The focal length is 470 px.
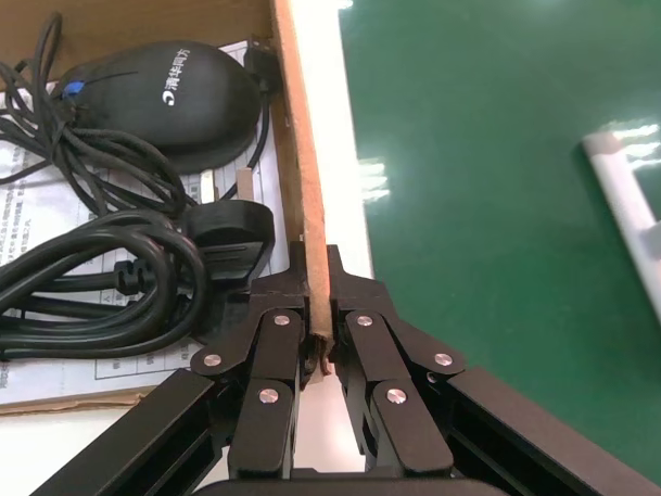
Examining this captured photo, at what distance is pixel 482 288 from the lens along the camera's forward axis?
0.77m

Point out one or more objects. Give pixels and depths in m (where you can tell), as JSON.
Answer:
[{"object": "bundled black cord", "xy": [11, 303]}, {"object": "black mouse", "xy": [156, 98], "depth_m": 0.205}]

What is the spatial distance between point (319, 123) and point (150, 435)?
0.21m

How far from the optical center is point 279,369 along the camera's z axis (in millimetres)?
95

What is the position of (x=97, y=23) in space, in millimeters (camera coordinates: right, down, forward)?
(-126, -121, 245)

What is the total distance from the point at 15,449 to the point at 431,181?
2.375ft

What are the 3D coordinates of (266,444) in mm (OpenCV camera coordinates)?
(-11, 32, 76)

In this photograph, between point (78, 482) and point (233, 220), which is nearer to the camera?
point (78, 482)

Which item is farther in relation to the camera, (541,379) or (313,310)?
(541,379)

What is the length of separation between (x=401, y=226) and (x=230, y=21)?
571 millimetres

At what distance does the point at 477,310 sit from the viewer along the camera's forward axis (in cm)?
76.0

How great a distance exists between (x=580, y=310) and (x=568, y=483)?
77.5 centimetres

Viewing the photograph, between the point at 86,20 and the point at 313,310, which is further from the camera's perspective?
the point at 86,20

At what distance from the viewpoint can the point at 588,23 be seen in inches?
36.04

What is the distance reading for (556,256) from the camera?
0.79 metres

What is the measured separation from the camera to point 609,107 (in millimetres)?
860

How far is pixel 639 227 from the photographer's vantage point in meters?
0.81

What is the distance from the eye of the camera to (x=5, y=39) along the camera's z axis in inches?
9.32
